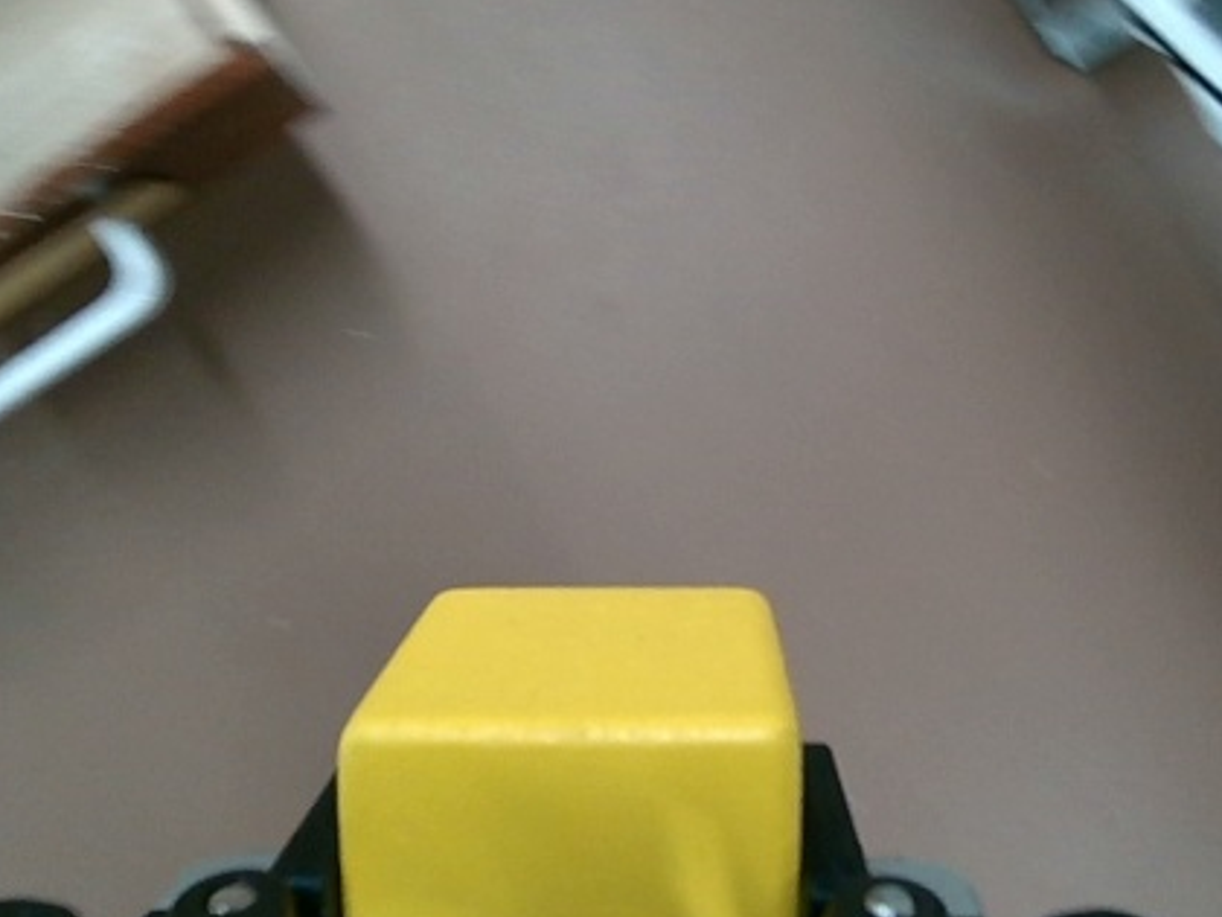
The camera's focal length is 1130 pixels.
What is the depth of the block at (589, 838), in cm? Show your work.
Actual span ≈ 5.2 cm
Opposite edges: (341, 838), (798, 838)
Span in the image = 798 - 341 = 457 px
Distance from the camera = focal length * actual span / span in the image = 1130 * 5.2 / 457 = 12.9 cm
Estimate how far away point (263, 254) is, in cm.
54.4
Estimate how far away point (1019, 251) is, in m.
0.565
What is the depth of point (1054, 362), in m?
0.563
